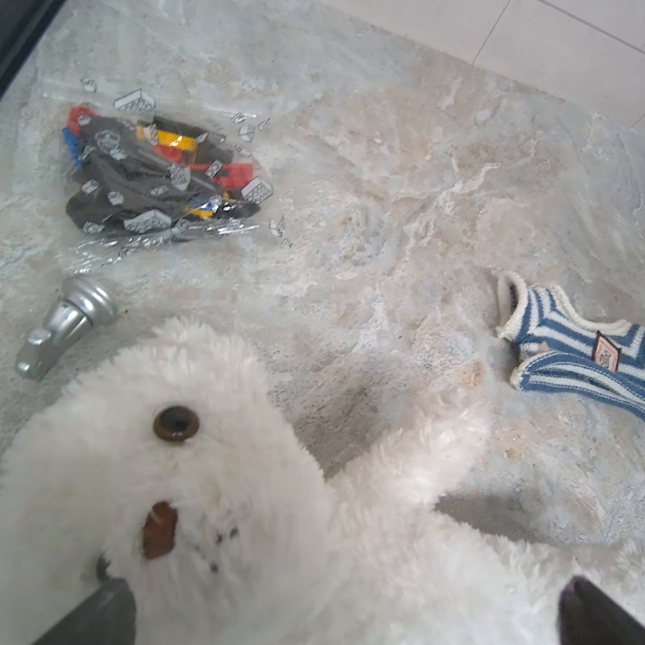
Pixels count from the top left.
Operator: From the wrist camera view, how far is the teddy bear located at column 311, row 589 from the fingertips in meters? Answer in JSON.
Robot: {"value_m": 0.069}
